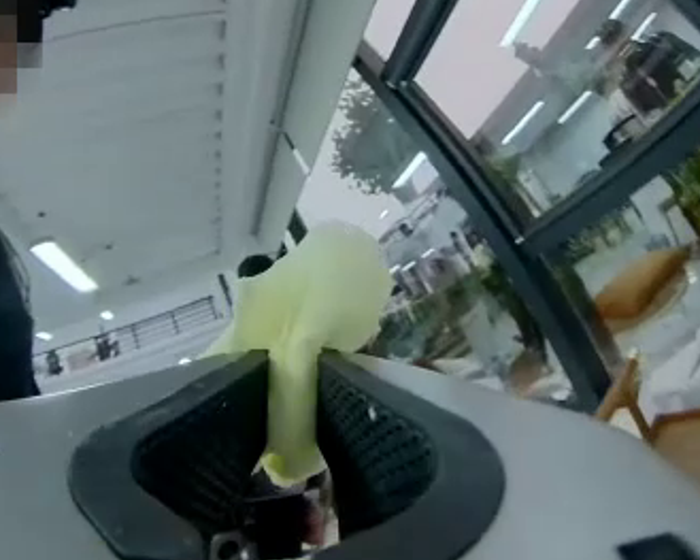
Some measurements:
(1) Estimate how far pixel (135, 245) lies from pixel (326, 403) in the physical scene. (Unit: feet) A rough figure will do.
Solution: 12
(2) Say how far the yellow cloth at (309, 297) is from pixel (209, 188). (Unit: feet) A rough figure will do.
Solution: 10
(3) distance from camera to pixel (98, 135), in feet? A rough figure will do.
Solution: 5
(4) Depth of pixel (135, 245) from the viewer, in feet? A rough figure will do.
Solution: 10
